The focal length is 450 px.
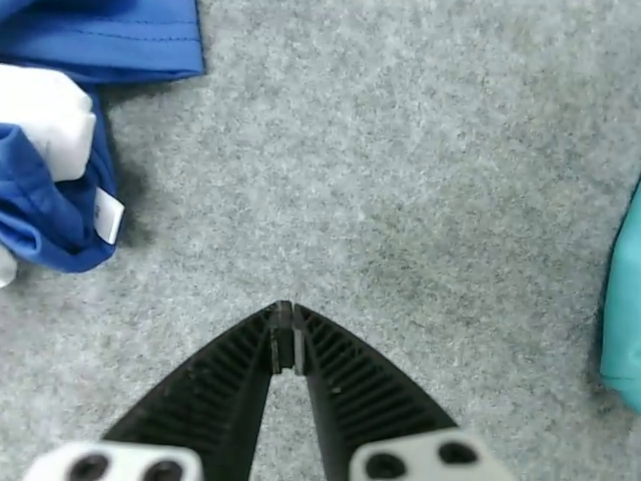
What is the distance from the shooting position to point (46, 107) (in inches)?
4.95

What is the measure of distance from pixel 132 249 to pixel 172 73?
6.5cm

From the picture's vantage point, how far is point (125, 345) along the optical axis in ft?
0.57

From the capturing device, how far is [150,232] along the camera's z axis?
0.17 meters

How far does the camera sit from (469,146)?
0.17 metres

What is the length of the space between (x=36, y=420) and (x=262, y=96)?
152mm

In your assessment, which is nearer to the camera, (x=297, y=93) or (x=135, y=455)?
(x=135, y=455)

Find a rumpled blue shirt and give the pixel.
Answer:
(101, 41)

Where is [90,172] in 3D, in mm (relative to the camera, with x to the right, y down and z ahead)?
(-71, -20, 148)

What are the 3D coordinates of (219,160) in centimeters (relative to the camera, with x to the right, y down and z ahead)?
(-3.3, -2.8, 16.8)

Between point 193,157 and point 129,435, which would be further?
point 193,157

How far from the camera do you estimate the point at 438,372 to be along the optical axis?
182mm

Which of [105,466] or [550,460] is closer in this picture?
[105,466]

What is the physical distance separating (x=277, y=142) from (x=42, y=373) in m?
0.13

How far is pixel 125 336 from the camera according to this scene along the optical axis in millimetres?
174

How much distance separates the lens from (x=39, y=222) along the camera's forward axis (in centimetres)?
13.4

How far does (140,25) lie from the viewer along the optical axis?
0.15m

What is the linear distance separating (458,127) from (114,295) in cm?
14.3
